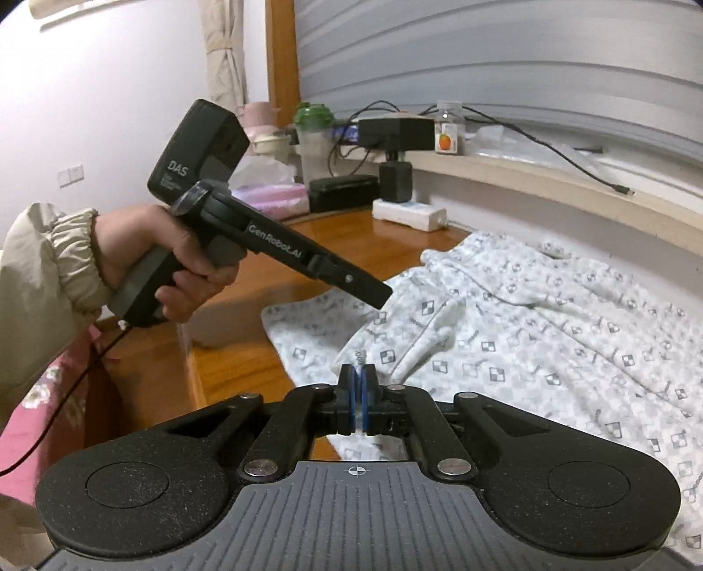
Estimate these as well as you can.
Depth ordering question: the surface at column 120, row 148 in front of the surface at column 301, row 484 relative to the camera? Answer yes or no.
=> No
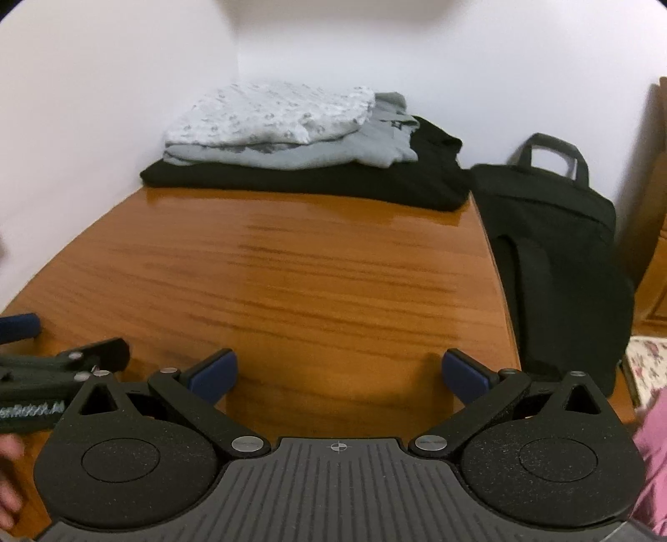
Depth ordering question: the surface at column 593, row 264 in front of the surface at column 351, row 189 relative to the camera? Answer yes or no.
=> No
